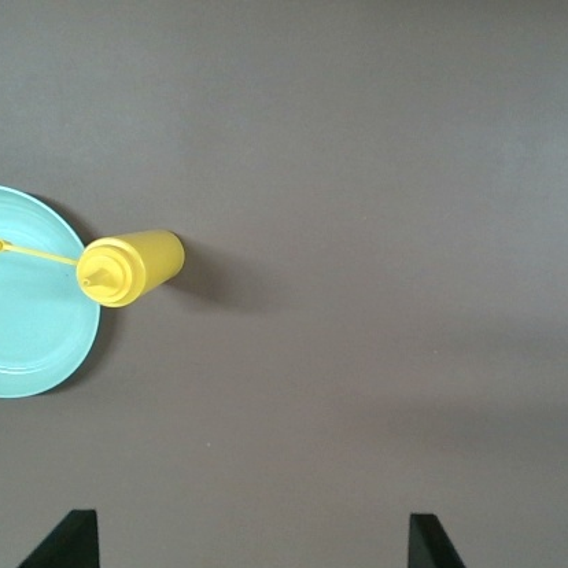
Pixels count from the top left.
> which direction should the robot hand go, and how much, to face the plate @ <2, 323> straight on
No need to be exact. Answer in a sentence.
The move is 0.26 m left and 0.03 m up.
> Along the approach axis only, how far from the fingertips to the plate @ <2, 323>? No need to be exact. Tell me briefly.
0.35 m ahead.
